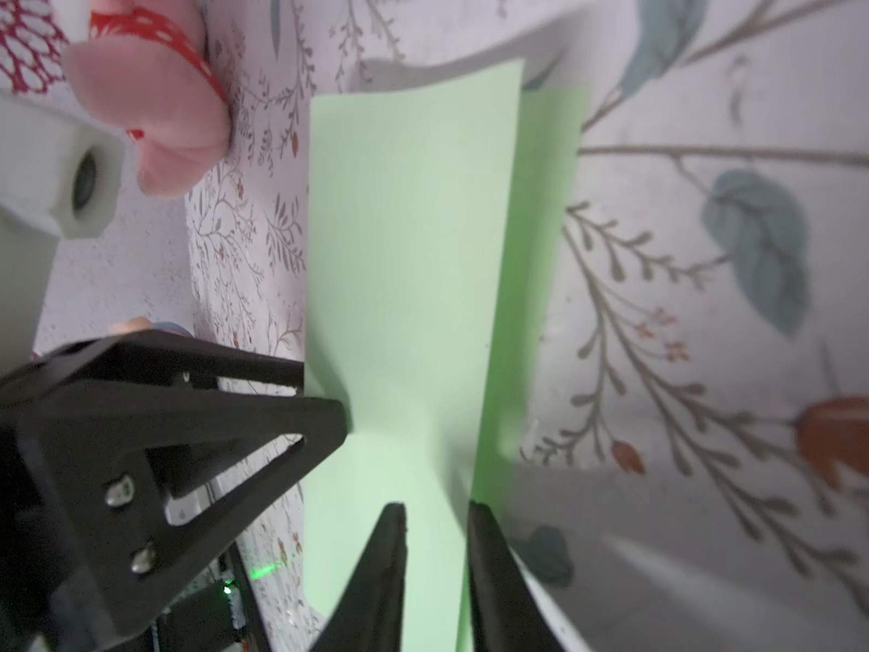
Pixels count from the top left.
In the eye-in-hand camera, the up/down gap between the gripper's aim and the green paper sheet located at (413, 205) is 3 inches up.
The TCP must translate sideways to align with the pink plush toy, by 6 inches to the left.
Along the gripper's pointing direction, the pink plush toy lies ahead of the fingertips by 7 inches.
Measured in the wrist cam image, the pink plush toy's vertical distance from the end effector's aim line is 4 inches up.
